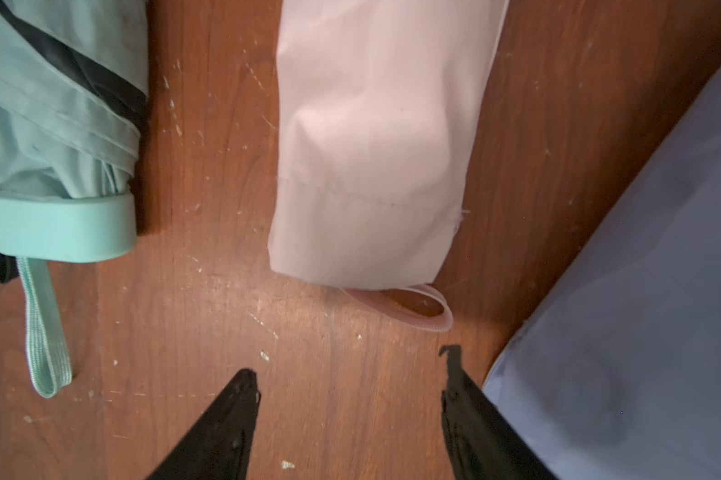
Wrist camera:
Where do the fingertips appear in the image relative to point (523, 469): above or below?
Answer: above
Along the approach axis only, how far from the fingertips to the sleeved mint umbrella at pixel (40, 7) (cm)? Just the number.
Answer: 4.9
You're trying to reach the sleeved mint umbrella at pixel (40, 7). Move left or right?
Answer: left
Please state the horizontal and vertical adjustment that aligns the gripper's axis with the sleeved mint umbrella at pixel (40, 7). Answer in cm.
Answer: 9.9 left / 9.9 up
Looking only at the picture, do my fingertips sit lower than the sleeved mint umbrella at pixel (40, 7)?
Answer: yes
